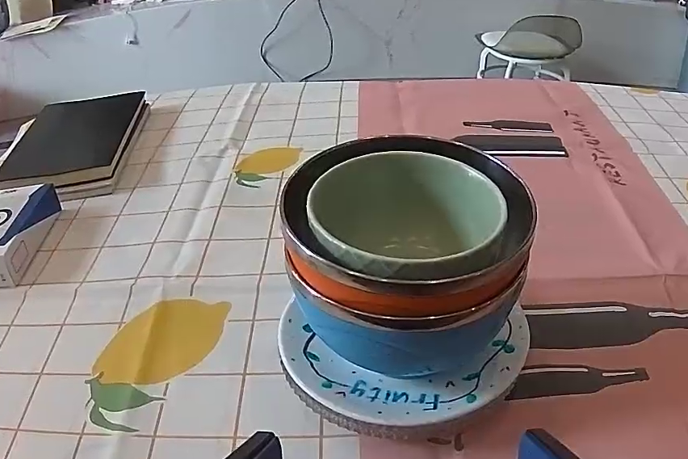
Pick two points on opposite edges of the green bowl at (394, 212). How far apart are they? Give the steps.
Real span ≈ 9.7 cm
Edges: (307, 215), (506, 215)
Apparent span = 506 - 307 = 199 px
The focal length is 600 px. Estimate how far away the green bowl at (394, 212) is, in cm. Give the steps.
Depth = focal length × real span / apparent span = 600 × 9.7 / 199 = 29.2 cm
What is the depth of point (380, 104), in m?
0.669
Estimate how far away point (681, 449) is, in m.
0.311
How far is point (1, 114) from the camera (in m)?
1.693
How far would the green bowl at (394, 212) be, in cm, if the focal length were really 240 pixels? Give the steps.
Depth = focal length × real span / apparent span = 240 × 9.7 / 199 = 11.7 cm
